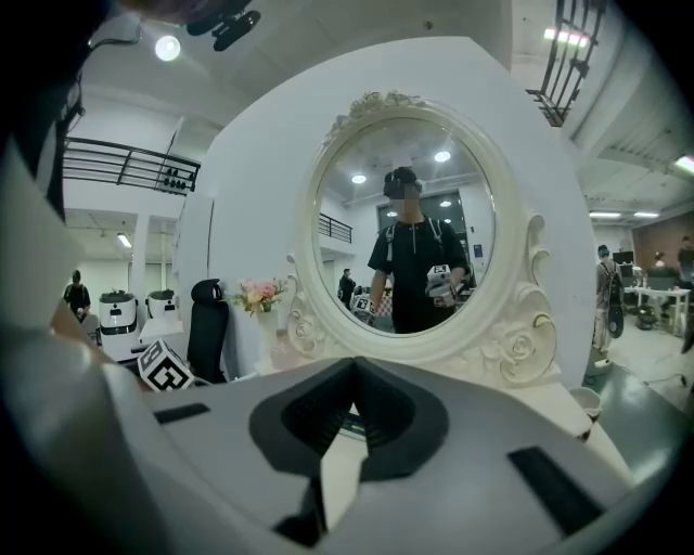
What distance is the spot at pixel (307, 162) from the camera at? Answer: Looks like 19.5 inches.
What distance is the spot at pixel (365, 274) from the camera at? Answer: Looks like 16.3 inches.
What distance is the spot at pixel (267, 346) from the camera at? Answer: Looks like 19.4 inches.
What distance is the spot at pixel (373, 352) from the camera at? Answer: Looks like 13.6 inches.
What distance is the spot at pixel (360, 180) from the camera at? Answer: Looks like 16.7 inches.
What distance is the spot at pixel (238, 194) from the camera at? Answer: Looks like 32.9 inches.
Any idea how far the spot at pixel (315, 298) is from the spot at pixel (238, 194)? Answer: ~36.3 inches
